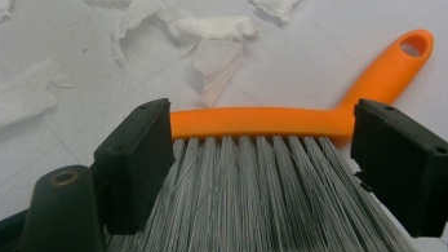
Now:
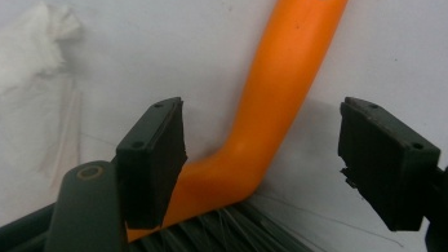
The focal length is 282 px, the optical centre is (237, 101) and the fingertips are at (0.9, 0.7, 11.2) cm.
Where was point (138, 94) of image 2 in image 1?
[276, 76]
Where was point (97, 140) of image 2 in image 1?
[237, 88]
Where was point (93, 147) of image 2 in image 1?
[232, 91]
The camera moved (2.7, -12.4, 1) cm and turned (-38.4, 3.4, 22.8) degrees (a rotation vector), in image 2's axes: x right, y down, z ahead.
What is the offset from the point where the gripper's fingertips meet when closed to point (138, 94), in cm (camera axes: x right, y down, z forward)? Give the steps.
Match in image 1: (276, 76)
Lens distortion: small
Corrected for the turn = (276, 76) rotated by (38.4, -3.4, -22.8) degrees = (205, -176)
Shift in y = -176 - 94 = -270 px
Pixels from centre = -176 - 101 = -277 px
Depth = (focal length · move down - pixels from centre · move ahead) / shift = (282 · (-12.4) - (-277) · 1) / (-270) = (-3496.8 - (-277)) / (-270) = -3219.8 / (-270) = 11.9 cm
Right of the camera = (x - centre x) · depth / focal length = (138 - 237) · 11.9 / 282 = -4.2 cm
Down from the camera = (y - centre y) · depth / focal length = (94 - 101) · 11.9 / 282 = -0.3 cm
From the fingertips = (right, down, depth) - fingertips = (-4.2, -0.3, 11.9) - (0.9, 0.7, 11.2) = (-5.1, -1.0, 0.7) cm
Between the fingers? no
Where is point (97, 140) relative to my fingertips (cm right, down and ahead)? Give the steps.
Match in image 1: (237, 88)
Lens distortion: small
Corrected for the turn = (237, 88) rotated by (38.4, -3.4, -22.8) degrees = (164, -132)
Shift in y = -132 - 140 = -272 px
Pixels from centre = -132 - 101 = -233 px
Depth = (focal length · move down - pixels from centre · move ahead) / shift = (282 · (-12.4) - (-233) · 1) / (-272) = (-3496.8 - (-233)) / (-272) = -3263.8 / (-272) = 12.0 cm
Right of the camera = (x - centre x) · depth / focal length = (97 - 237) · 12.0 / 282 = -6.0 cm
Down from the camera = (y - centre y) · depth / focal length = (140 - 101) · 12.0 / 282 = 1.7 cm
From the fingertips = (right, down, depth) - fingertips = (-6.0, 1.7, 12.0) - (0.9, 0.7, 11.2) = (-6.9, 1.0, 0.8) cm
Between the fingers? no
